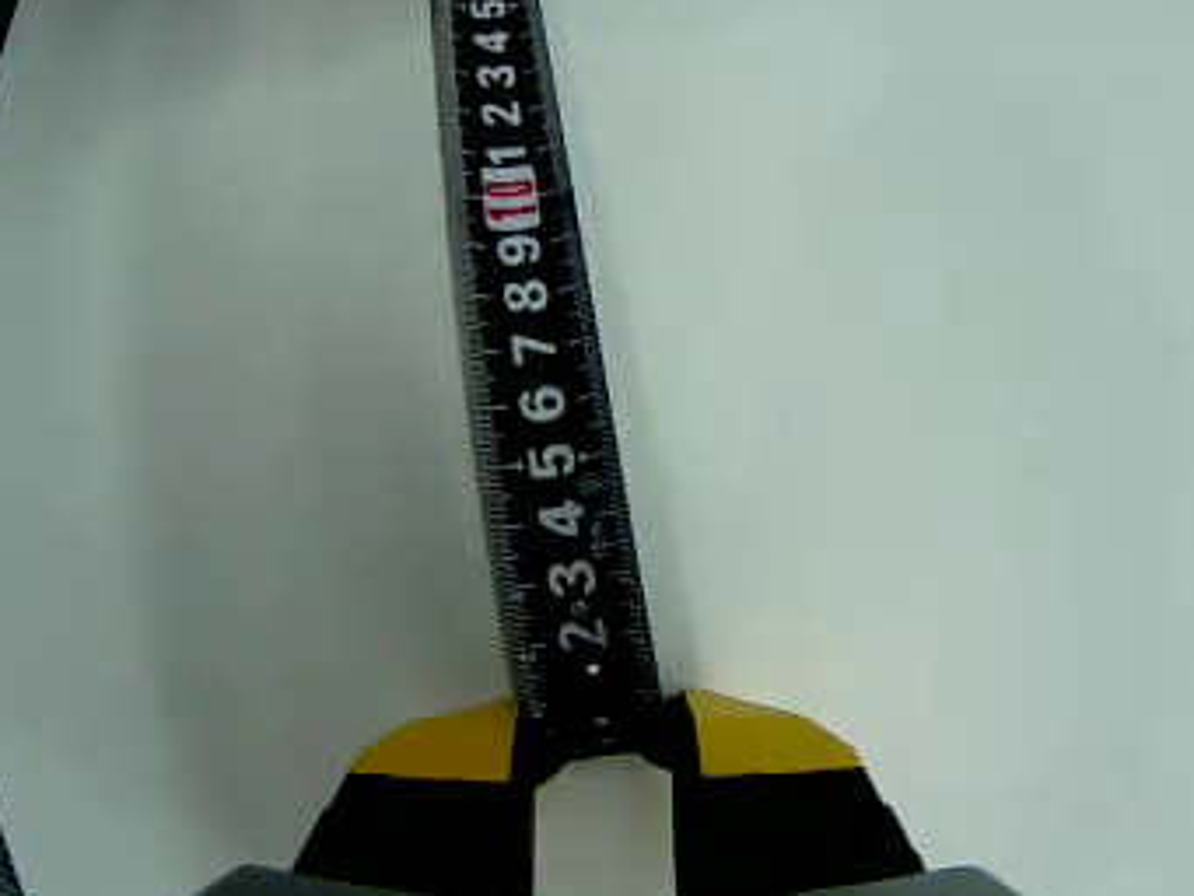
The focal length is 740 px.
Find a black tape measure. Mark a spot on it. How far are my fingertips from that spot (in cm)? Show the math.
Where the fingertips would meet: at (634, 688), depth ≈ 12.5 cm
Black tape measure: at (551, 484), depth ≈ 11.9 cm
Ahead = object depth − fingertip depth = 11.9 − 12.5 = -0.6 cm
Right of the fingertips ≈ -1.4 cm
Down from the fingertips ≈ -4.0 cm
Straight-line distance = √(ahead² + right² + down²) = √((-0.6)² + (-1.4)² + (-4.0)²) = 4.3 cm
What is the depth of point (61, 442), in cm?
14.4
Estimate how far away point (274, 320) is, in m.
0.15
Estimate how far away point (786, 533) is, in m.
0.13
